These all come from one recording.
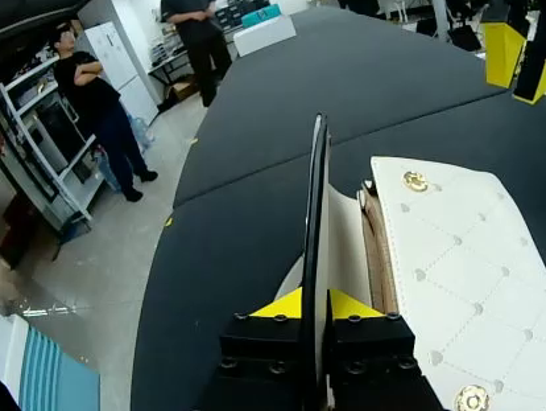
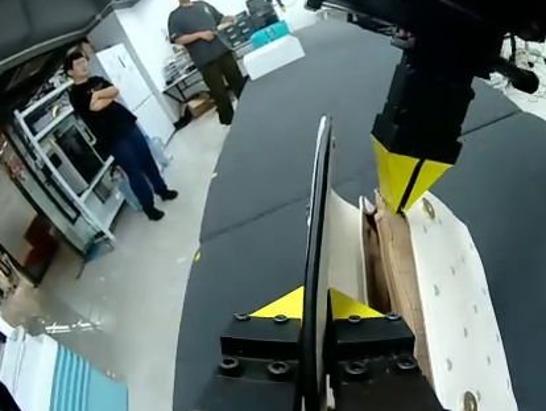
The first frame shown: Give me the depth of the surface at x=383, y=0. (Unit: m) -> 3.57
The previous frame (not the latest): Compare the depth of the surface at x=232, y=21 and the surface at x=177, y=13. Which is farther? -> surface at x=232, y=21
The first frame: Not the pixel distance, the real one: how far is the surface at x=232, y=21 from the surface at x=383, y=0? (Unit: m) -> 2.68
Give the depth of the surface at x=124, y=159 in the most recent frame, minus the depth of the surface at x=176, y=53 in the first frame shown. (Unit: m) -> -2.18
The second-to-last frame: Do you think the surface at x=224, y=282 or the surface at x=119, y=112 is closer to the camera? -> surface at x=224, y=282
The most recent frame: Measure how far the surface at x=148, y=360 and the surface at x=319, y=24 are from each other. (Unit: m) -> 2.90
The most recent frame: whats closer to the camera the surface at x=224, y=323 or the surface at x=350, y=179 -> surface at x=224, y=323
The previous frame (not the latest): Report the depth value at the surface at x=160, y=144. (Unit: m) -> 3.55
